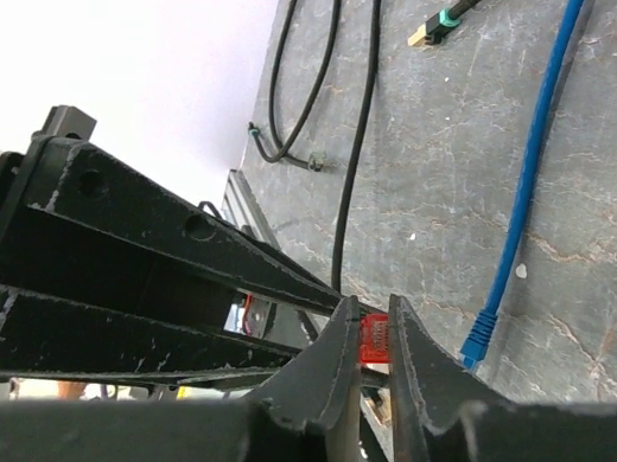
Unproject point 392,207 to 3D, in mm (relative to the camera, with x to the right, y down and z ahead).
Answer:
(57, -15, 342)

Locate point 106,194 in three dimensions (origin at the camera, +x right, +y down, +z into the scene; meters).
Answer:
(-0.056, -0.010, 0.152)

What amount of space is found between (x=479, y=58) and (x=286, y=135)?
354 mm

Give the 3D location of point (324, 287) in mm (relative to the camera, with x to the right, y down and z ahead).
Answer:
(6, 19, 176)

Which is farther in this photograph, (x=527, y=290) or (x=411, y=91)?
(x=411, y=91)

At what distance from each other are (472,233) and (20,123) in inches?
28.82

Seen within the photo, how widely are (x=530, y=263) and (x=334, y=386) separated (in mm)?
163

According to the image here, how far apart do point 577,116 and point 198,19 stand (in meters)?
0.694

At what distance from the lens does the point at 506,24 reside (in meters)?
0.254

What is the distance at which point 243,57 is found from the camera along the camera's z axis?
32.28 inches

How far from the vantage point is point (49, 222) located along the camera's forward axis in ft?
0.505

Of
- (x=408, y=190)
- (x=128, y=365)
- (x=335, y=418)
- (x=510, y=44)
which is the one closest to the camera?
(x=335, y=418)

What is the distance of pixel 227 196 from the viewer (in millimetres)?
878

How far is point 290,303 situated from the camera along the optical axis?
17.4 cm

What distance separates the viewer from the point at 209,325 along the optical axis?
0.598ft

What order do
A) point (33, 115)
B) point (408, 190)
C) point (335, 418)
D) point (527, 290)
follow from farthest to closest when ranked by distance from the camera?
point (33, 115) → point (408, 190) → point (527, 290) → point (335, 418)

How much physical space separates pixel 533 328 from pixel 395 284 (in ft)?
0.400

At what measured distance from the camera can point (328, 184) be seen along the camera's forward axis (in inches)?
18.22

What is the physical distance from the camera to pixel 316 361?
0.094 m

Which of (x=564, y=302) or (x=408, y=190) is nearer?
(x=564, y=302)

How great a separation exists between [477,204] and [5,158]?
7.79 inches

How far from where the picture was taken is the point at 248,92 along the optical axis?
2.758ft

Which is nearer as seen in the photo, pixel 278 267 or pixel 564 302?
pixel 278 267
